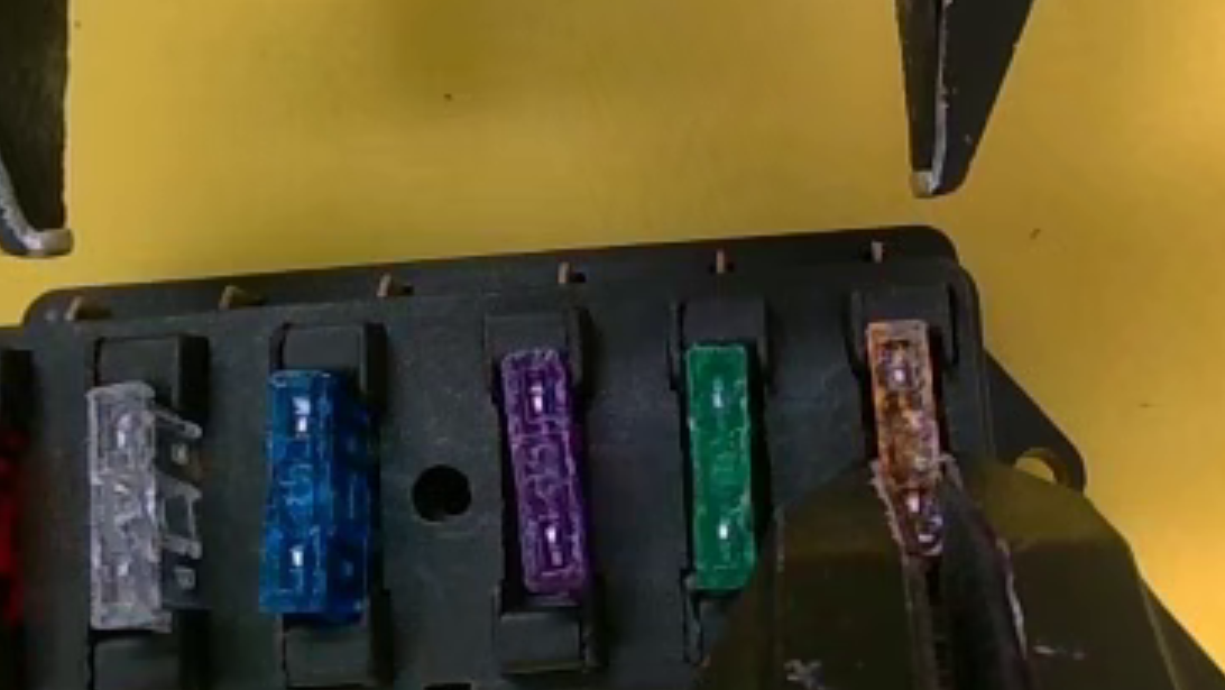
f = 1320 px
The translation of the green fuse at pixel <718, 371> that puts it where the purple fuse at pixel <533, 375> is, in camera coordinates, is 16 mm to the left, 0 mm down and 1 mm forward.
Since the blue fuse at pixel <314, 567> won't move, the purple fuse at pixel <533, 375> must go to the left in the image to meet it.
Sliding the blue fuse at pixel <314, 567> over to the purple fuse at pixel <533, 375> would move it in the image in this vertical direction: up.
